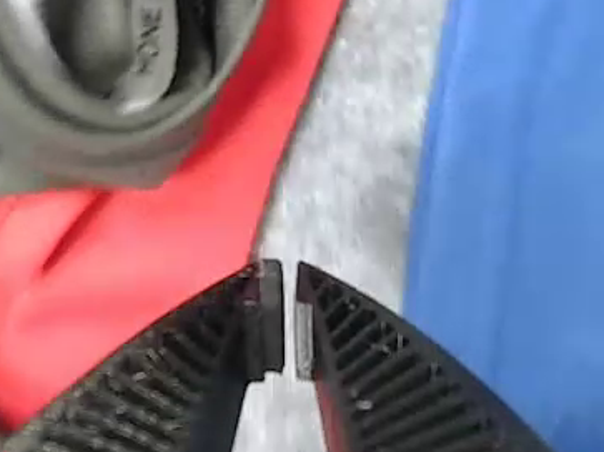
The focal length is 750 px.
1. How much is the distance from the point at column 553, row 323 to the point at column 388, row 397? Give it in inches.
2.8 inches
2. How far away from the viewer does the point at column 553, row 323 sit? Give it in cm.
15.3 centimetres
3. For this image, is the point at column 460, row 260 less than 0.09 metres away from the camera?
No
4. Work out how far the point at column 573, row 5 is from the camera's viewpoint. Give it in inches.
5.5 inches
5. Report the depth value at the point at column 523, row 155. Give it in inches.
5.7 inches
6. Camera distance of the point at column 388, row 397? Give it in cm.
9.4 centimetres
